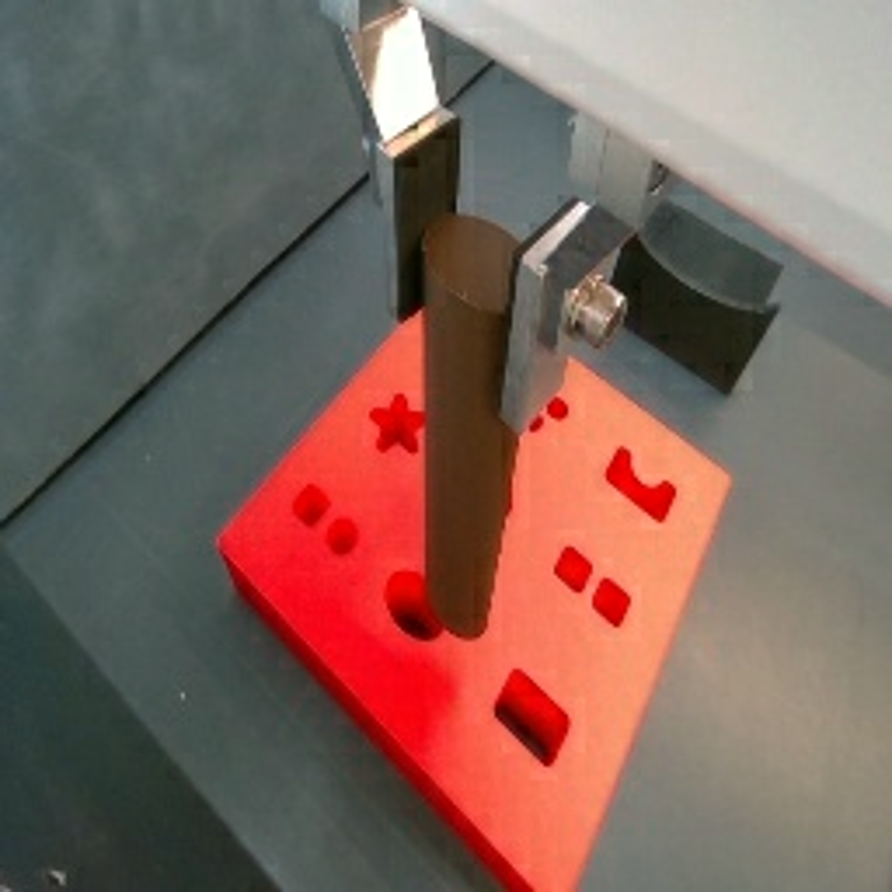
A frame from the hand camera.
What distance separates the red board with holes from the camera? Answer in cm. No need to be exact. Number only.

32

